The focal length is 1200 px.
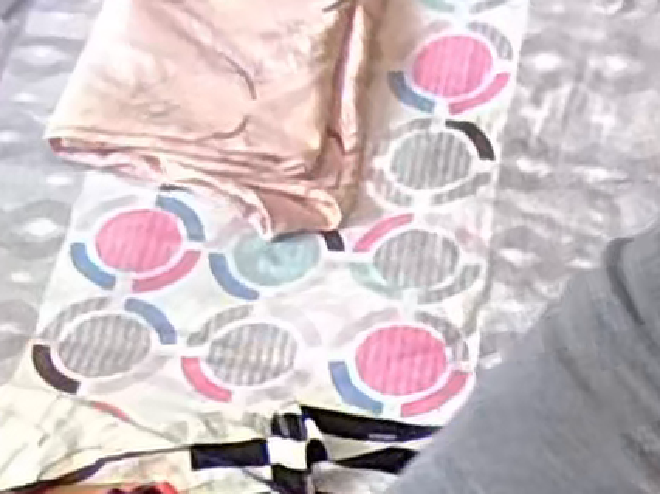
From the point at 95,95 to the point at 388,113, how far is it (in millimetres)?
240

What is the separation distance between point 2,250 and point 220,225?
0.170 m

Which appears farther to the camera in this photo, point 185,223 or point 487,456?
point 185,223

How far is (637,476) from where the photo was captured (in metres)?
0.349

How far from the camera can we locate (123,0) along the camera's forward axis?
3.572 ft

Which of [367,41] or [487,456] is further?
[367,41]

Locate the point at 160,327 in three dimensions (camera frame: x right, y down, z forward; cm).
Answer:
(-12.6, 6.1, 89.8)

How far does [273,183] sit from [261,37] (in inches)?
5.51

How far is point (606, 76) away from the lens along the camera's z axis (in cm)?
98.3

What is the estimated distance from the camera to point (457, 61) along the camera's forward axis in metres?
1.021

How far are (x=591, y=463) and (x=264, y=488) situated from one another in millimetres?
473

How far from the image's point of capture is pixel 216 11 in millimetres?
1048

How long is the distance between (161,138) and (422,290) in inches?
9.75

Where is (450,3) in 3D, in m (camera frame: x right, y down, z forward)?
(0.104, -0.206, 1.047)

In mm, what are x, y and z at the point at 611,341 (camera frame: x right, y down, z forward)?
(83, 28, 349)

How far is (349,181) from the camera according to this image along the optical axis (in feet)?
3.175

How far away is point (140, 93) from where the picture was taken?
1.007 metres

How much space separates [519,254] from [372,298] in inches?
4.92

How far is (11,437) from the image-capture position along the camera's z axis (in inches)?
32.70

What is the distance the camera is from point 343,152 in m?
0.982
